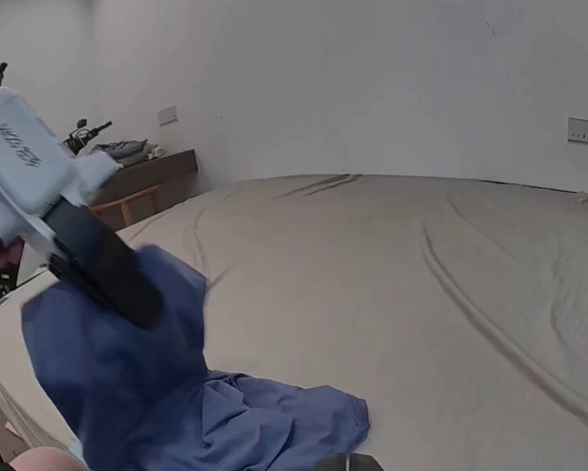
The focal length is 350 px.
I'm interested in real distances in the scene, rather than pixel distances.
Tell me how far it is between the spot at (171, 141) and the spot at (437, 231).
1.84 m

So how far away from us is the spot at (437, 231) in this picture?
0.76 m

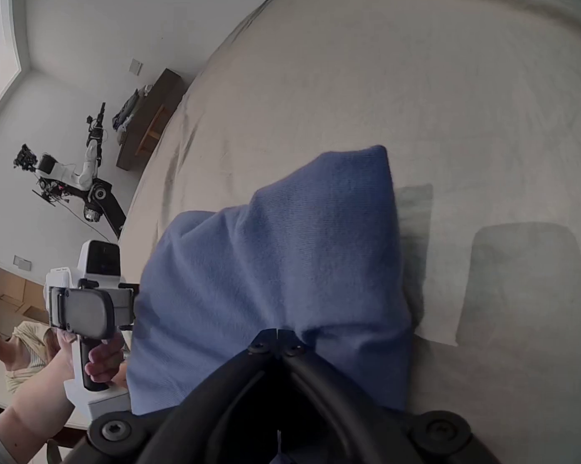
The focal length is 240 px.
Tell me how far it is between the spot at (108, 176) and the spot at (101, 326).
2.43 m

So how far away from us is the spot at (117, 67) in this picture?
1.26 m

